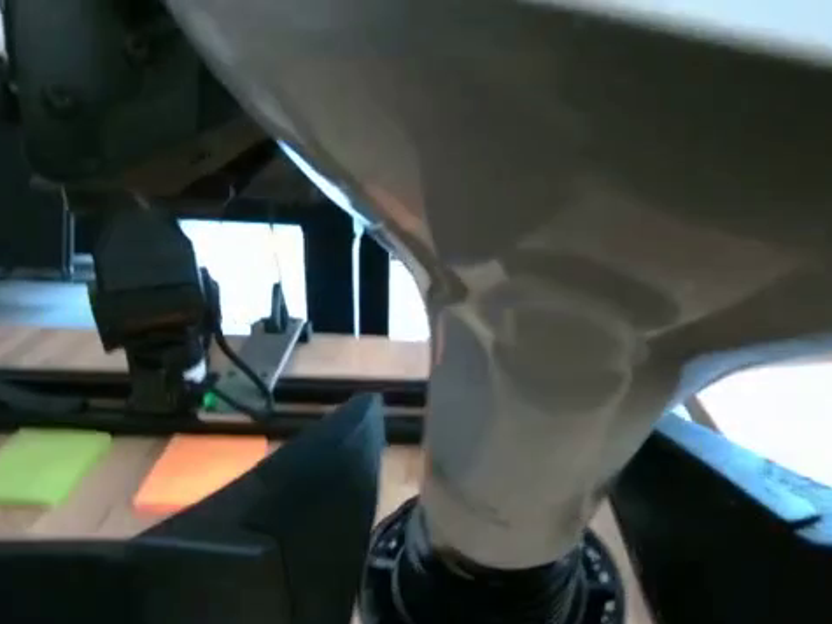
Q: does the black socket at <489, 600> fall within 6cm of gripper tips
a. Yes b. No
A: a.
